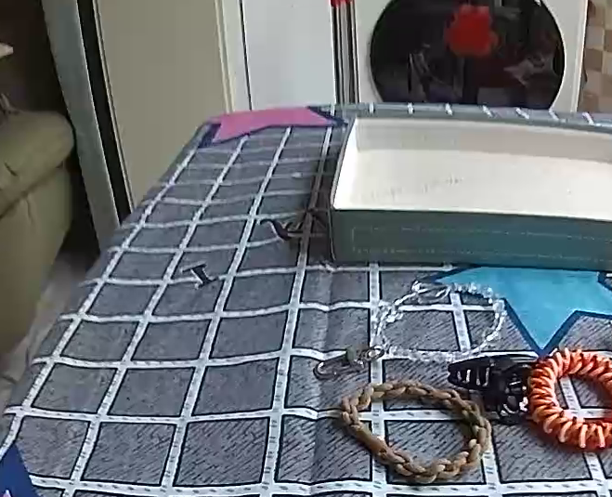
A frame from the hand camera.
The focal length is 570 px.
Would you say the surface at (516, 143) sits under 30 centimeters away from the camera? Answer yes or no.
no
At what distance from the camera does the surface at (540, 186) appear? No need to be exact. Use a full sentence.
The surface at (540, 186) has a depth from the camera of 42 centimeters.
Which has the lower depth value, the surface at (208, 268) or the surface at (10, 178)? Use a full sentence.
Checking the surface at (208, 268) against the surface at (10, 178), the one with less depth is the surface at (208, 268).
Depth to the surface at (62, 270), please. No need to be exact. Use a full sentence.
The distance between the lens and the surface at (62, 270) is 143 centimeters.
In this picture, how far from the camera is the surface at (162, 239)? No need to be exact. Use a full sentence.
Along the camera's viewing axis, the surface at (162, 239) is 40 centimeters out.
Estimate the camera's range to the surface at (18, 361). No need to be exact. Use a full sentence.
In camera coordinates, the surface at (18, 361) has a depth of 121 centimeters.
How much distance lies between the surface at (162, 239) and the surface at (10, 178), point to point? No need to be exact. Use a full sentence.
A straight line from the surface at (162, 239) to the surface at (10, 178) would be 69 centimeters long.
